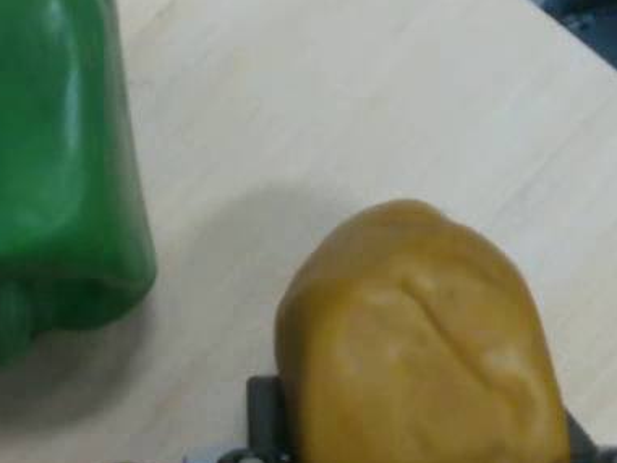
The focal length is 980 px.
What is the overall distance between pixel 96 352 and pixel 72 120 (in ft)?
0.261

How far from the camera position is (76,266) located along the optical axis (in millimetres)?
182

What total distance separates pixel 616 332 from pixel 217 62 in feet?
0.398

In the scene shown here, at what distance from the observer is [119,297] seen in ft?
0.677

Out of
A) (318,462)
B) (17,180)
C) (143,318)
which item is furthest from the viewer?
(143,318)

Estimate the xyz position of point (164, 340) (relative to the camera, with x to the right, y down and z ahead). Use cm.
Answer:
(-3.6, 2.7, 24.0)

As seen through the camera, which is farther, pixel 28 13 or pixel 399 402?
pixel 28 13

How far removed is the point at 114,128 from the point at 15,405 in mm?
87

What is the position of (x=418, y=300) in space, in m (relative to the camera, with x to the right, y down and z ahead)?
(0.017, 0.011, 0.154)

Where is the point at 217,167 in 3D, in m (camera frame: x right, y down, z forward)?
(-0.023, -0.017, 0.253)

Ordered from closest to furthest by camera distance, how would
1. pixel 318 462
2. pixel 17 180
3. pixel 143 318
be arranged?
pixel 318 462, pixel 17 180, pixel 143 318

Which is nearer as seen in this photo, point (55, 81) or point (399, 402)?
point (399, 402)

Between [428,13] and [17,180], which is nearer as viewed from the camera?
[17,180]

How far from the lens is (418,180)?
0.253 meters

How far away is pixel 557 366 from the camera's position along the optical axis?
241 millimetres

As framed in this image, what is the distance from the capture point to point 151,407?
236 millimetres

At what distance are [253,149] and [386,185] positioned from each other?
1.39 inches

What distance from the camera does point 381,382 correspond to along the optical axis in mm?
145

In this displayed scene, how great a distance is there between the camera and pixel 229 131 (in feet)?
0.837

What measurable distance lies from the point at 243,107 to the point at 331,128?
24 mm

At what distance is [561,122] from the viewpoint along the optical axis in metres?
0.258

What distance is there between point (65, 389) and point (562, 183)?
0.441ft

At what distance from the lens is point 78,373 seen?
23.8cm
